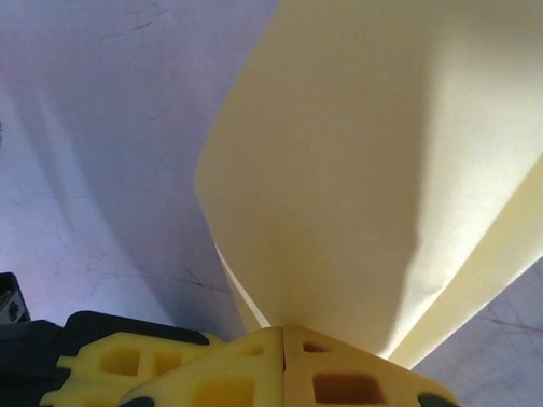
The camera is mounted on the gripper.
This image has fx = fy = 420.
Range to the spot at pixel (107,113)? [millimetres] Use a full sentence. The z-distance from the camera to the spot at pixel (107,113) is 147 millimeters.
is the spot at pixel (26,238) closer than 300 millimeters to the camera Yes.
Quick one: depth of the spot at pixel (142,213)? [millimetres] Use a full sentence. The camera sees the spot at pixel (142,213) at a depth of 148 millimeters.
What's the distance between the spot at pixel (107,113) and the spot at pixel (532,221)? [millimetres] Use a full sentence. Going straight from the spot at pixel (107,113) to the spot at pixel (532,221) covers 132 millimeters.
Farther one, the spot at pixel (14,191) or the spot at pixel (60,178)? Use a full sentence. Out of the spot at pixel (14,191) and the spot at pixel (60,178), the one further from the camera is the spot at pixel (14,191).
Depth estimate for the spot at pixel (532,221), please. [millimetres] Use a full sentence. Looking through the camera, the spot at pixel (532,221) is about 66 millimeters away.
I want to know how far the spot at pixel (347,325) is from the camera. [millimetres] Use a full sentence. The depth of the spot at pixel (347,325) is 86 millimeters.
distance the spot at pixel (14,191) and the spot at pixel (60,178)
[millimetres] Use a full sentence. The spot at pixel (14,191) and the spot at pixel (60,178) are 60 millimeters apart.
